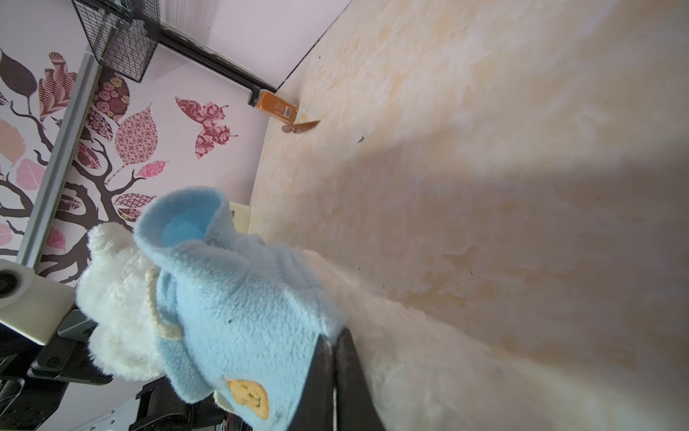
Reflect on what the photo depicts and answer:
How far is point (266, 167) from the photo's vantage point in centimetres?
68.6

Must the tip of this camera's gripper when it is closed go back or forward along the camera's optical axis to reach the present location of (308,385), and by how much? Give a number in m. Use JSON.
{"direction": "back", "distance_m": 0.028}

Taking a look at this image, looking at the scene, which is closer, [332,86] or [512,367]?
[512,367]

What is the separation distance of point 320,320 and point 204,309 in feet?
0.151

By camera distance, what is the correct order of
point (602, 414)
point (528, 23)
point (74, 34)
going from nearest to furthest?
point (602, 414) → point (528, 23) → point (74, 34)

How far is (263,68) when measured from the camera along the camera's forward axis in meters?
0.773

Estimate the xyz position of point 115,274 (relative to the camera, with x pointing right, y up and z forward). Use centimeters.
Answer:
(-14.6, -4.4, 16.2)

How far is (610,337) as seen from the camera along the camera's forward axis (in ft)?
0.379

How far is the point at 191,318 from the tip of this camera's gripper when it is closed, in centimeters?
5.7

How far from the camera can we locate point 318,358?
7.6 cm

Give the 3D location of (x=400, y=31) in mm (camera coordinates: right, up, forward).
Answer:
(85, 208, 311)

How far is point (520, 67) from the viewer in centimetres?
17.8

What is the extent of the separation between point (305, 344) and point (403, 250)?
16.2 centimetres

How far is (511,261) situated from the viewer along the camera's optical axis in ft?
0.508

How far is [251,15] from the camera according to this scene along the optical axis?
1.965 ft

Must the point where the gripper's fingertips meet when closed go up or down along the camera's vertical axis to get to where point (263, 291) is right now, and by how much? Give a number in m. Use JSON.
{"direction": "up", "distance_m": 0.020}

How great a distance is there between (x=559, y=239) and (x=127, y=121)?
89.7cm

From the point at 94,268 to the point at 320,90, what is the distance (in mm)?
435

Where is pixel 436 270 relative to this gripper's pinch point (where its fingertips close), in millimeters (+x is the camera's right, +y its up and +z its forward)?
(84, 0, 102)

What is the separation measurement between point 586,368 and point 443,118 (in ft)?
0.607

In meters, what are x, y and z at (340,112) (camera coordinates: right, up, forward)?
(0.009, 0.141, 0.397)

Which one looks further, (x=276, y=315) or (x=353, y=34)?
(x=353, y=34)

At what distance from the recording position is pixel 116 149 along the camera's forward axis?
2.121 feet

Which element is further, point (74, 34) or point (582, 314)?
point (74, 34)

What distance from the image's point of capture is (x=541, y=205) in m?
0.149

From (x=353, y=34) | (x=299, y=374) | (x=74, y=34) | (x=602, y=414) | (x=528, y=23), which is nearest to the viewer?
(x=299, y=374)

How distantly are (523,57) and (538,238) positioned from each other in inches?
4.93
